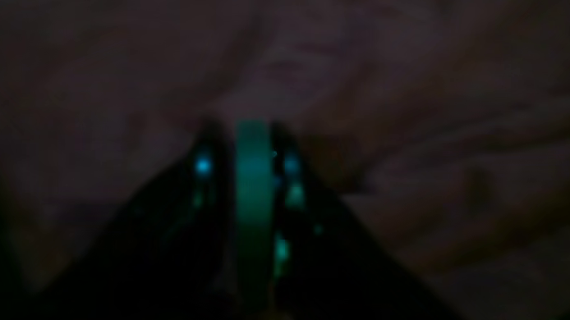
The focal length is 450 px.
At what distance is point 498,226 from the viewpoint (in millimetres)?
175

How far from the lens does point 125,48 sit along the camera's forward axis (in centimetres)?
14.5

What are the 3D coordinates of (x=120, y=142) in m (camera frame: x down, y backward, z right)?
(-0.006, -0.151, -0.058)

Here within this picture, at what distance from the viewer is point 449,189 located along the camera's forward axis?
0.556 ft

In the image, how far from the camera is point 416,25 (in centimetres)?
16.0

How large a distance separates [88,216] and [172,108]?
5.0 cm

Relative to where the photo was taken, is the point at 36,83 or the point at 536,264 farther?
the point at 536,264

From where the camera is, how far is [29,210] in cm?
15.1

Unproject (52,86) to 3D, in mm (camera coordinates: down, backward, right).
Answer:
(-25, -144, -79)

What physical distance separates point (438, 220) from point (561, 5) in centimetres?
8.6

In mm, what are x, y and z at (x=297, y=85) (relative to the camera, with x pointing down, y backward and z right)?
(-25, -156, 4)

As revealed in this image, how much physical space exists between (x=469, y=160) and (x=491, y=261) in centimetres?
4.2

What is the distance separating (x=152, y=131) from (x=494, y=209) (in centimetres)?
12.8

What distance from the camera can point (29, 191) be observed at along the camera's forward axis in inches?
5.89

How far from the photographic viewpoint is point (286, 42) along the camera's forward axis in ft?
0.508

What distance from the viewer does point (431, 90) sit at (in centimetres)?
16.5

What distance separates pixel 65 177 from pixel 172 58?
56mm

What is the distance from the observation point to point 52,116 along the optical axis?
0.479 feet

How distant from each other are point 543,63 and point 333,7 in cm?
7.8
